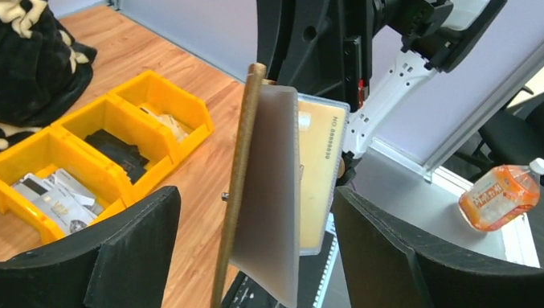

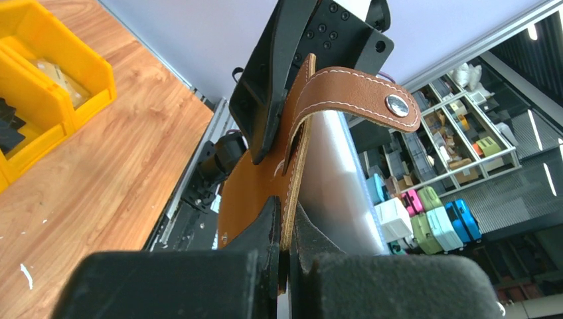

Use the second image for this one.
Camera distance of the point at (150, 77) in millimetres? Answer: 678 mm
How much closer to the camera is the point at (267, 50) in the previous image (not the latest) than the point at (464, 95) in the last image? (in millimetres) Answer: 4534 mm
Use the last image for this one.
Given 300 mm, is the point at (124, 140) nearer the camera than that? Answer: no
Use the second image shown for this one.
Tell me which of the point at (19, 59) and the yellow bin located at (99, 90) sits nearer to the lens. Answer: the point at (19, 59)
